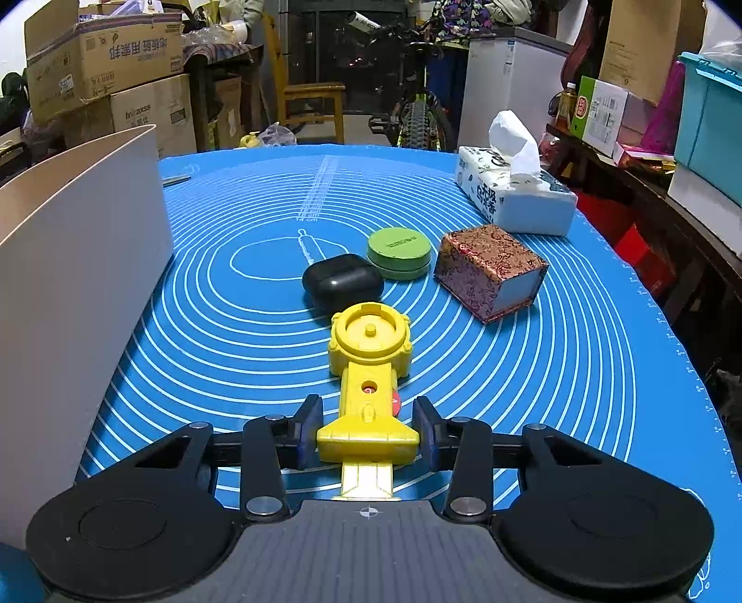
distance from camera to the patterned box (inches)? No need to be exact. Write numbers in words.

eight inches

Work out which of the black earbud case and the tissue pack is closer to the camera.

the black earbud case

Could you tell me the width of the green round tin (inches)? No need to be exact. Write numbers in words.

two inches

What's the camera depth reading for the yellow toy (inches)? No need to be exact. Write numbers in words.

six inches

